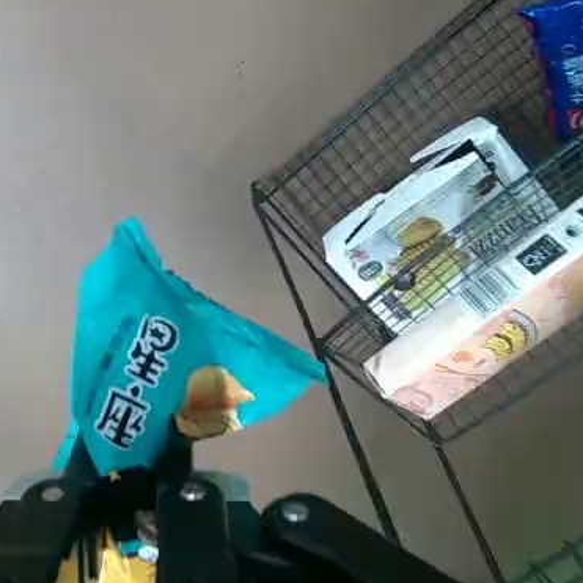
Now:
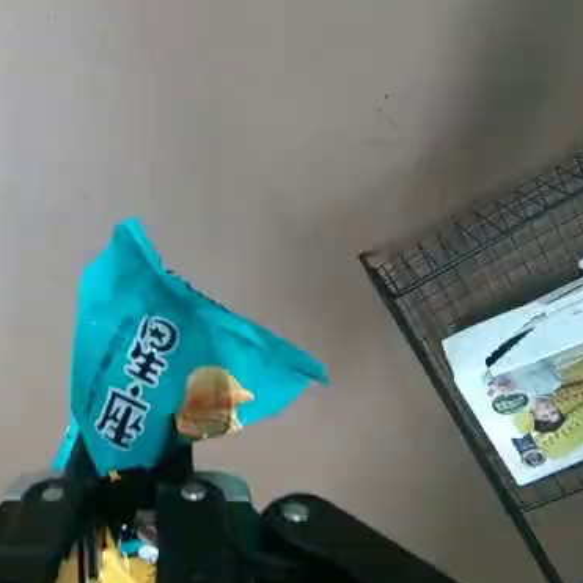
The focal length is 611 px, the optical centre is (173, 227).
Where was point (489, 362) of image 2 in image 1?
[347, 241]
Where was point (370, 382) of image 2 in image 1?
[280, 282]
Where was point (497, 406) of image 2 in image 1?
[362, 274]
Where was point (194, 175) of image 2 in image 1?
[114, 144]
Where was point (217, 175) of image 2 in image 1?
[131, 141]
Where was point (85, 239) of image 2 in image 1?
[47, 208]
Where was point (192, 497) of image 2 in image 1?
on the gripper
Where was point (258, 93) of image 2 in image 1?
[147, 75]
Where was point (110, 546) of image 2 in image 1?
moved
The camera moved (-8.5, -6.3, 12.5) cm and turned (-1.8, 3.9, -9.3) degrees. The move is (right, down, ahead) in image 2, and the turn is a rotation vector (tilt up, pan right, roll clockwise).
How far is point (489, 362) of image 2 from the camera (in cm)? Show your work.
Match in image 1: (347, 241)
Lens distortion: small
Corrected for the turn = (347, 241) rotated by (1.8, -3.9, 9.3) degrees = (300, 246)
Disparity in x = 300 - 489 = -189 px
Pixels from centre = 300 - 173 = 127 px
Depth = (focal length * move right - pixels from centre * move ahead) / disparity = (611 * (-8.5) - 127 * 12.5) / (-189) = (-5193.5 - 1587.5) / (-189) = -6781 / (-189) = 35.9 cm
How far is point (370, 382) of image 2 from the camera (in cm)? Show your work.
Match in image 1: (280, 282)
Lens distortion: small
Corrected for the turn = (280, 282) rotated by (1.8, -3.9, 9.3) degrees = (229, 275)
Disparity in x = 229 - 370 = -141 px
Pixels from centre = 229 - 173 = 56 px
Depth = (focal length * move right - pixels from centre * move ahead) / disparity = (611 * (-8.5) - 56 * 12.5) / (-141) = (-5193.5 - 700) / (-141) = -5893.5 / (-141) = 41.8 cm
